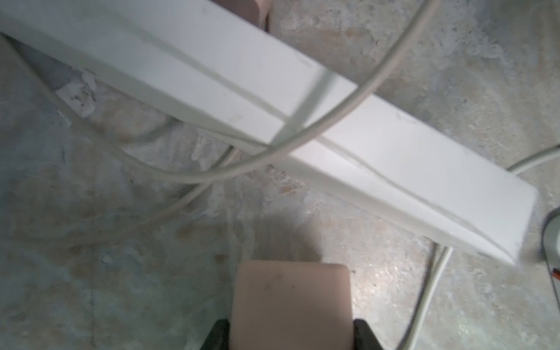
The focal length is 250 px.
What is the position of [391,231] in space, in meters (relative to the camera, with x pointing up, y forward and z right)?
(-0.025, 0.117, 0.052)

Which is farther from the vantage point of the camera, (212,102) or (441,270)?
(441,270)

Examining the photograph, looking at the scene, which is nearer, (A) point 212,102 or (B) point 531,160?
(A) point 212,102

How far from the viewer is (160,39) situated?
0.063m

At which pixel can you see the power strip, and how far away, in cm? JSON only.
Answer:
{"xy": [203, 75], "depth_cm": 6.4}

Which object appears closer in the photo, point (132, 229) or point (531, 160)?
point (132, 229)

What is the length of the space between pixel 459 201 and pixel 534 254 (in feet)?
0.331

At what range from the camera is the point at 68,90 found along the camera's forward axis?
104 millimetres

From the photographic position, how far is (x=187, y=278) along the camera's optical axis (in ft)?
0.352

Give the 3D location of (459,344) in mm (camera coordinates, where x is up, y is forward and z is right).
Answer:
(-80, 121, 91)

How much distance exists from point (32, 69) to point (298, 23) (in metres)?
0.104

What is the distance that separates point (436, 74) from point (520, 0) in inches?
2.24

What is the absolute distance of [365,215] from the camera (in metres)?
0.115

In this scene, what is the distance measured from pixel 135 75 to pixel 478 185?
9.8 cm

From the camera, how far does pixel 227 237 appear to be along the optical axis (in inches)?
4.28

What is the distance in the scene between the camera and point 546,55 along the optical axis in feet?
0.419

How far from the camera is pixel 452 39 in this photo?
0.122m

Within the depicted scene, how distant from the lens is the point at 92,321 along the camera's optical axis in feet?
0.340

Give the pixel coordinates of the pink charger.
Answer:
(292, 311)
